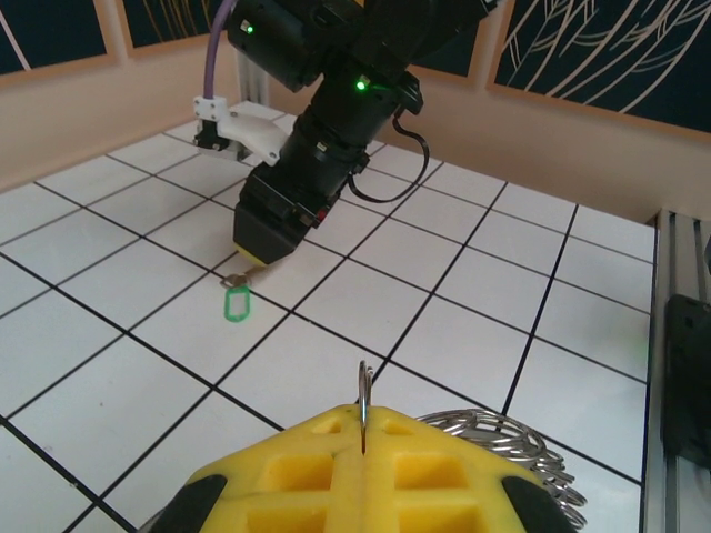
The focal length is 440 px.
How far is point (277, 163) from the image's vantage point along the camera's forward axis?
0.34m

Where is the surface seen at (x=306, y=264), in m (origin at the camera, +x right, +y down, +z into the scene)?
(-0.049, -0.004, 0.460)

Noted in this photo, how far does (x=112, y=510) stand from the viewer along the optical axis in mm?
265

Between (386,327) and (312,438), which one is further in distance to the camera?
(386,327)

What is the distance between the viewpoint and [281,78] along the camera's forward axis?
0.31 metres

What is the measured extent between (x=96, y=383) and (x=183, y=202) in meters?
0.26

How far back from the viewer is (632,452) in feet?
1.05

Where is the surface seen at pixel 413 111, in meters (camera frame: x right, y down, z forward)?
(0.042, -0.110, 0.307)

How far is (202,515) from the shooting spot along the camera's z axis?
0.183 feet

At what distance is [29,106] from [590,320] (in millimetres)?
699

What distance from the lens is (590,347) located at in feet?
1.31

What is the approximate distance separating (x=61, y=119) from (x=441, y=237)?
0.53 metres

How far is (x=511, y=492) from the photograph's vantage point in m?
0.06

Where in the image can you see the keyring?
[506,439]

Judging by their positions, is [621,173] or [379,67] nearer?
[379,67]

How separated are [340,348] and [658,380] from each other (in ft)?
0.90

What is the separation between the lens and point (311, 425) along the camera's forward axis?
0.267 ft

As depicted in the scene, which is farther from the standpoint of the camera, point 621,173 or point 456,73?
point 456,73
